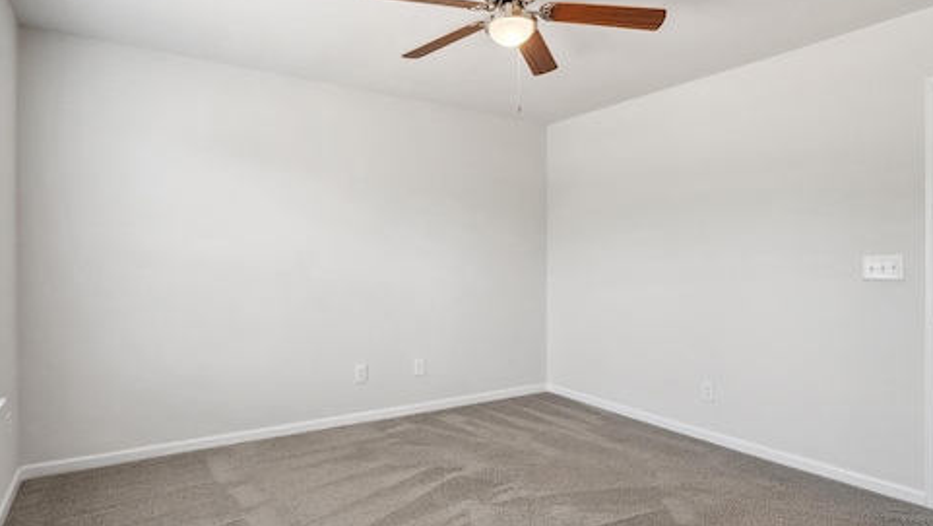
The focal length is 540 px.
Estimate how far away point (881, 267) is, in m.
2.82
